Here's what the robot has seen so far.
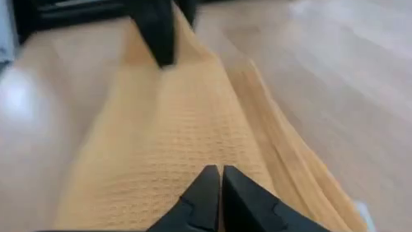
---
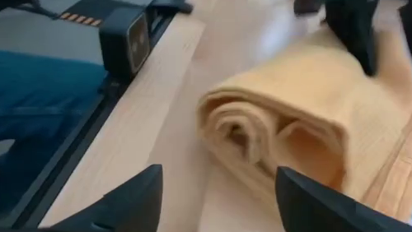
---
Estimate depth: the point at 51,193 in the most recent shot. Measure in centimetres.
Roughly 16.4 centimeters
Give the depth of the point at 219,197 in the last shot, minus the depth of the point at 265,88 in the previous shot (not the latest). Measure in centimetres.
-5.4 centimeters
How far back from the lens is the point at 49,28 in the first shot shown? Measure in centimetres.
Roughly 42.0 centimeters
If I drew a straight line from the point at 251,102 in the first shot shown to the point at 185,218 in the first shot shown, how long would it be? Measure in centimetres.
Roughly 15.9 centimeters
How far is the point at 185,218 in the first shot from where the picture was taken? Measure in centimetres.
Roughly 6.2 centimeters
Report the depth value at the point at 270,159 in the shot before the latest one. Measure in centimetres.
Roughly 15.8 centimeters
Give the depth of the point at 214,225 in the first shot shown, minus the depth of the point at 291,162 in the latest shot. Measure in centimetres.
-10.9 centimeters
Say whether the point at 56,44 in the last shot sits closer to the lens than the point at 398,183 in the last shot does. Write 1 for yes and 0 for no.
0
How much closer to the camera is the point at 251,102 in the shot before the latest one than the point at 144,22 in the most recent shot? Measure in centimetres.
3.4 centimeters
